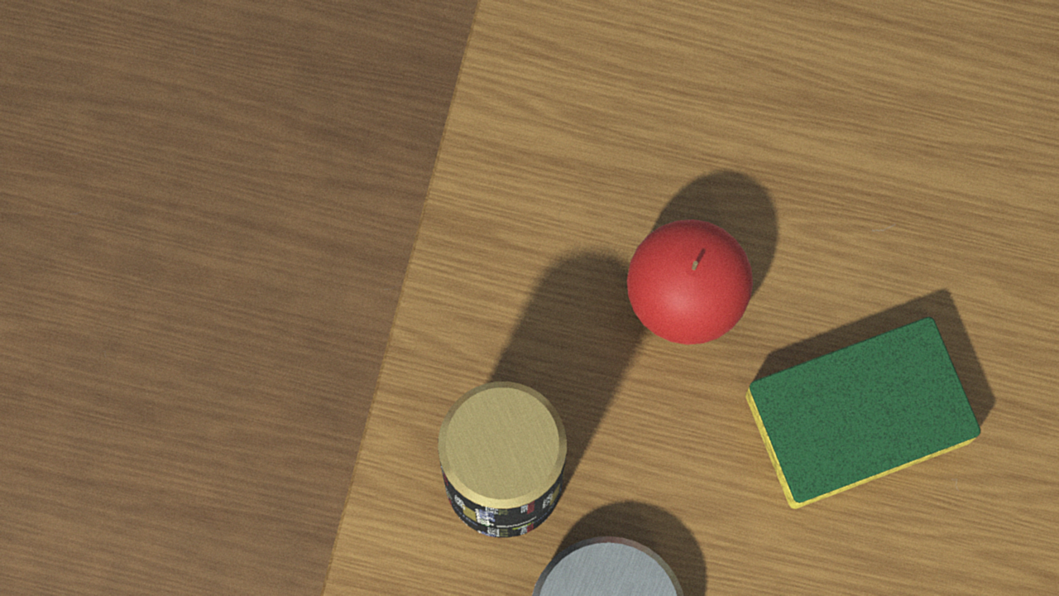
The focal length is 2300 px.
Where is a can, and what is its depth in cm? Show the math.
Position in the image: (502, 459)
Edges: (439, 459), (565, 459)
Size in pixels = 565 - 439 = 126 px
True size: about 6.4 cm
Depth = focal length * true size / size in pixels = 2300 * 6.4 / 126 = 116.8 cm
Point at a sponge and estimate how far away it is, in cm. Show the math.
Position in the image: (862, 412)
Edges: (766, 447), (957, 376)
Size in pixels = sqrt((957 - 766)^2 + (447 - 376)^2) = 204 px
True size: about 11.4 cm
Depth = focal length * true size / size in pixels = 2300 * 11.4 / 204 = 128.5 cm
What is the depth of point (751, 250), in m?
1.326
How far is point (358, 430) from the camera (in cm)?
215.2
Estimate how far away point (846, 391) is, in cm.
127.8
